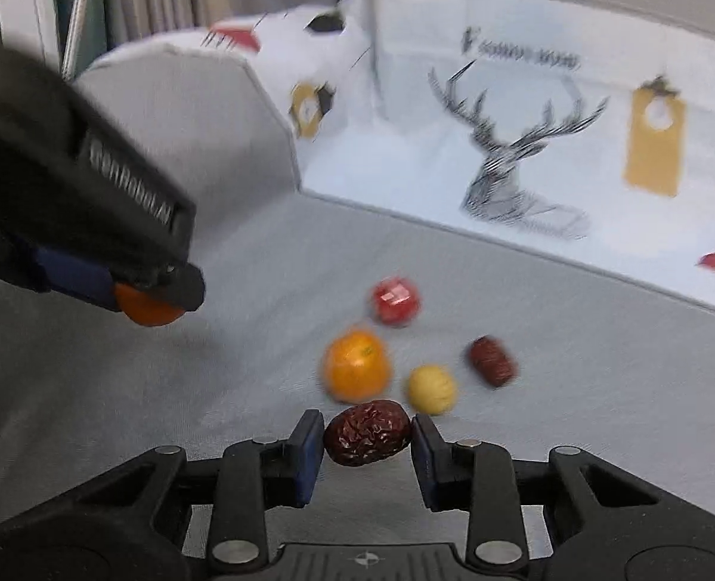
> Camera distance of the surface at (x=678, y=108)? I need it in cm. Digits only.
34.0
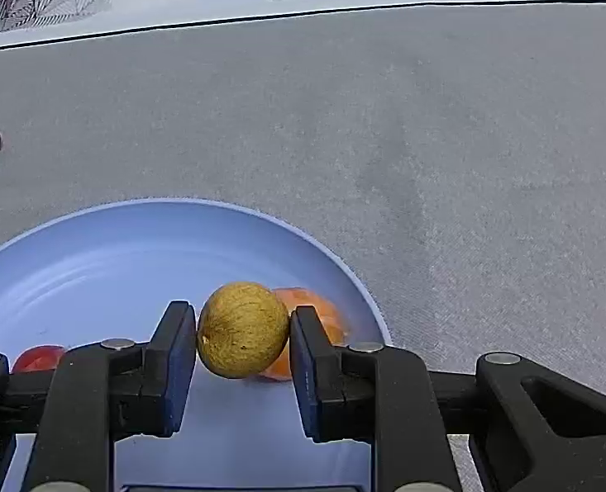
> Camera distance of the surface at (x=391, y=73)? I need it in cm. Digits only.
38.4
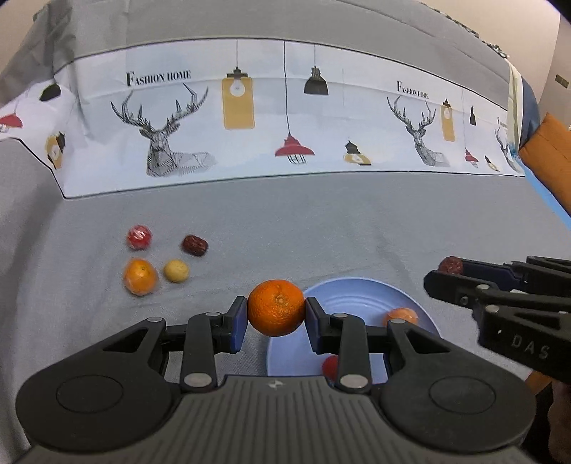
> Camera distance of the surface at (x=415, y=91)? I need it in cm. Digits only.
55.9
